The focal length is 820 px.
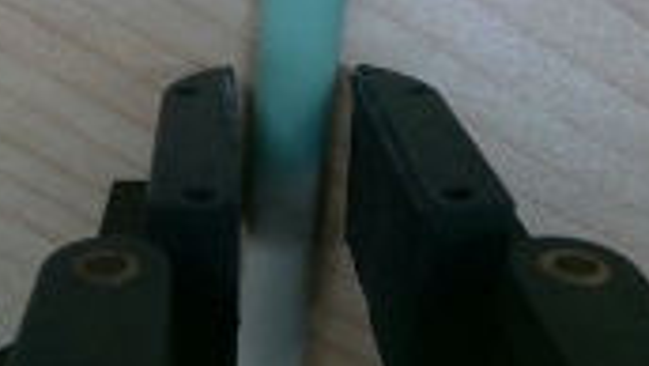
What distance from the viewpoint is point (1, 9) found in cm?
10.2

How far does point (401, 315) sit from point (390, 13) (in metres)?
0.046

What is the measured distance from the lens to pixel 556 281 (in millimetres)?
70

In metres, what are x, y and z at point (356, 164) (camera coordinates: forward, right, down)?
(0.091, 0.003, -0.002)

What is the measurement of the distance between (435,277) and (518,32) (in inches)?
1.98

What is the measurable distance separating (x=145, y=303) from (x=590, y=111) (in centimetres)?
7.5

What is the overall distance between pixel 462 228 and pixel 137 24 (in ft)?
0.179

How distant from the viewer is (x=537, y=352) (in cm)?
6.6

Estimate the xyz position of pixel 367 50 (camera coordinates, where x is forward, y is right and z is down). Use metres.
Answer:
(0.107, 0.005, -0.017)

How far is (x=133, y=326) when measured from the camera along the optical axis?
0.062 m

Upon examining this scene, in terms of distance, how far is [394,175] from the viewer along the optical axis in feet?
0.258

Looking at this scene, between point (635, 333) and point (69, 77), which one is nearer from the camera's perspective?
point (635, 333)

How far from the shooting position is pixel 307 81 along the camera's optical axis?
0.314ft

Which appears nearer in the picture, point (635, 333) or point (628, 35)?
point (635, 333)

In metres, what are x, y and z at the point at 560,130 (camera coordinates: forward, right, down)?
(0.116, 0.032, -0.007)

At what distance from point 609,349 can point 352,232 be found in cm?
3.5

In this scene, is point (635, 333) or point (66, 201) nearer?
point (635, 333)

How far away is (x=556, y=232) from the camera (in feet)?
0.390

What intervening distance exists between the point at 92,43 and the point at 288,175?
1.32 inches

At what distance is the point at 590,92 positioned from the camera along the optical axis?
116 mm

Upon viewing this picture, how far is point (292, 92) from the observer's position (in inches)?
3.71
